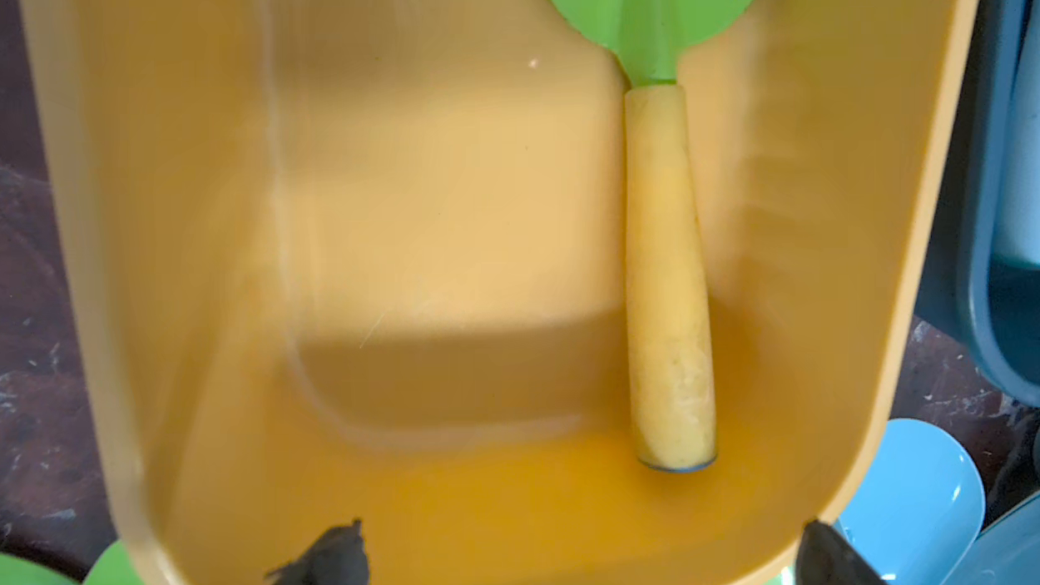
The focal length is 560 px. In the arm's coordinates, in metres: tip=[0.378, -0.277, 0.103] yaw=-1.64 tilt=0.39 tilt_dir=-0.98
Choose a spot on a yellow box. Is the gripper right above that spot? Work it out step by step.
Yellow box: at (458, 364)
Where the gripper would land: (494, 347)
Gap right in the image ≈ -0.012 m
Gap up in the image ≈ -0.004 m
Image right, in the arm's axes = (cos(yaw), sin(yaw)) = (cos(-1.64), sin(-1.64)) = (-0.069, -0.998)
Image up, in the arm's axes = (-sin(yaw), cos(yaw)) = (0.998, -0.069)
Move = gap right × image right + gap up × image up = -0.012 × (-0.069, -0.998) + (-0.004) × (0.998, -0.069) = (-0.003, 0.012) m
New position = tip + move = (0.378, -0.277) + (-0.003, 0.012) = (0.375, -0.265) m
Distance to move = √((-0.003)² + 0.012²) = 0.012 m
Lined up (within 0.02 m)? 0.012 < 0.02, so yes
